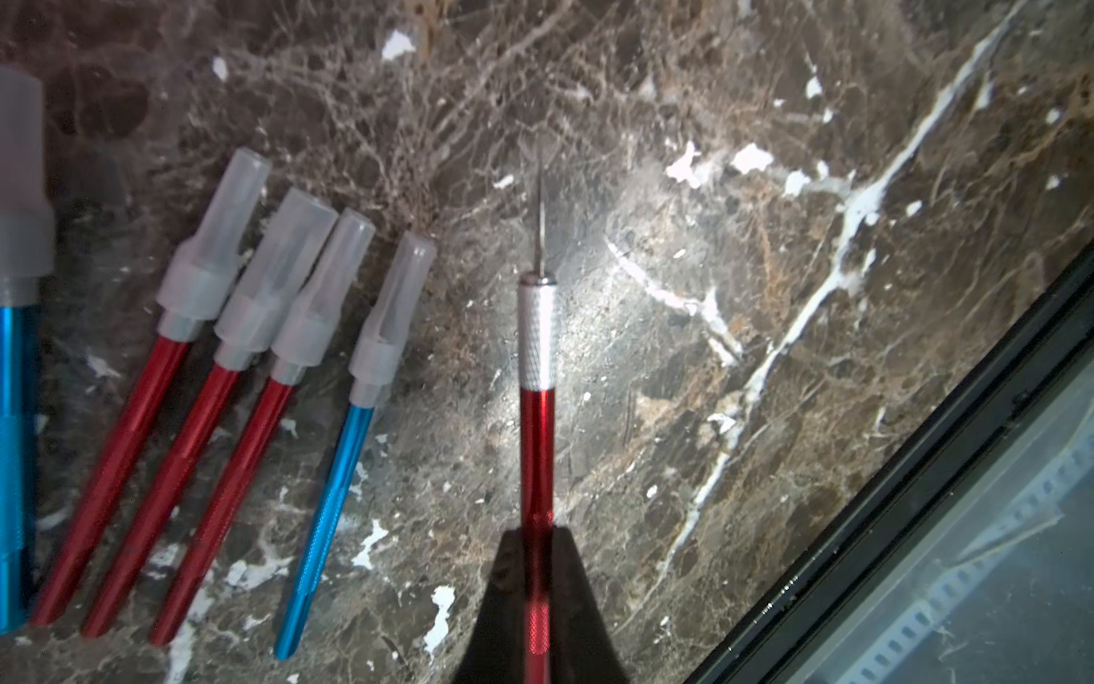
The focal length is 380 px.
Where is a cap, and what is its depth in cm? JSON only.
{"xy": [382, 340], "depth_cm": 10.7}
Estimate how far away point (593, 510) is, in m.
0.15
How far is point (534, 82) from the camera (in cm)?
10.7
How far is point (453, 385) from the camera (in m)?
0.13
